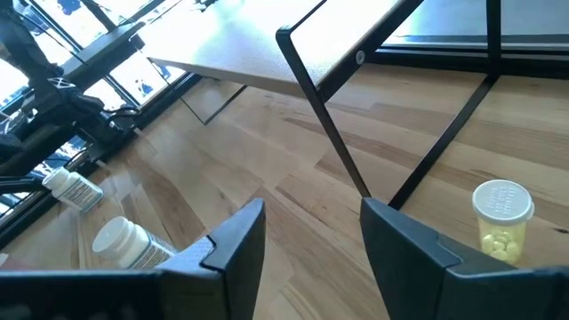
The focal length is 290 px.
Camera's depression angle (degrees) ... 38
